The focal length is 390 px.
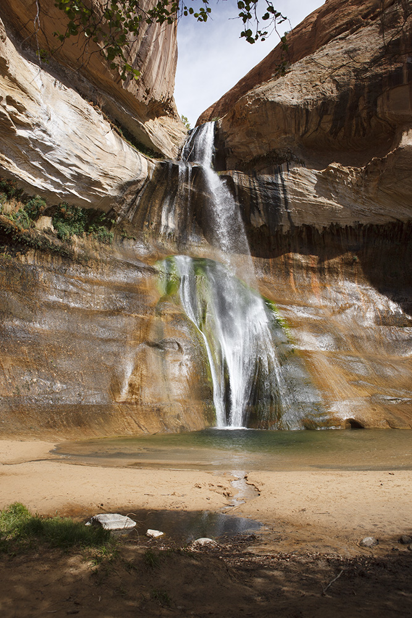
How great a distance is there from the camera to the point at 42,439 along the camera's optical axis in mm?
8992

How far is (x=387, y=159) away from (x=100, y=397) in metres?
16.1

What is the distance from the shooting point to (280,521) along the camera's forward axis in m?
3.68

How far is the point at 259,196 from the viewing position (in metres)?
20.0

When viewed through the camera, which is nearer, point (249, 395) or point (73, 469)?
point (73, 469)

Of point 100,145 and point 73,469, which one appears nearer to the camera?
point 73,469

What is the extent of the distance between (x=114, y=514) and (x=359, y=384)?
36.7 feet

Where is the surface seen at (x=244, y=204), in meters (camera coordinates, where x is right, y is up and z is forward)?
(1.99, 5.44, 20.23)

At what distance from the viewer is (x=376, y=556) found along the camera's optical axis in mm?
2799

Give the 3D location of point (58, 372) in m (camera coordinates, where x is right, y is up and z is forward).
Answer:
(-3.99, -1.73, 10.53)

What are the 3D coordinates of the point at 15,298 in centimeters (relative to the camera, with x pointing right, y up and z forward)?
(-547, 31, 1116)

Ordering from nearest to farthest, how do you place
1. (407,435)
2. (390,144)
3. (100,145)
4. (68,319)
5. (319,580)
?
1. (319,580)
2. (407,435)
3. (68,319)
4. (100,145)
5. (390,144)

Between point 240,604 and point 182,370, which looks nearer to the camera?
point 240,604

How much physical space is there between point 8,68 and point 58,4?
9285 millimetres

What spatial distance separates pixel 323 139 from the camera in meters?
20.1

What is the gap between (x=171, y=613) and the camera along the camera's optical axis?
209cm

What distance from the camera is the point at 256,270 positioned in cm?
1955

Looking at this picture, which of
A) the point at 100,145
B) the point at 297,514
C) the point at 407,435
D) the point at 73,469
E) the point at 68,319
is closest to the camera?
the point at 297,514

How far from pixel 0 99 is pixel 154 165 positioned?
7277mm

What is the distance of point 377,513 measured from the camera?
12.2ft

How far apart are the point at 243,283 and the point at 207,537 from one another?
14250 mm

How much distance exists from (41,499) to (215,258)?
16.2 meters

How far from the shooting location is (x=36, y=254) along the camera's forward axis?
13.0 meters
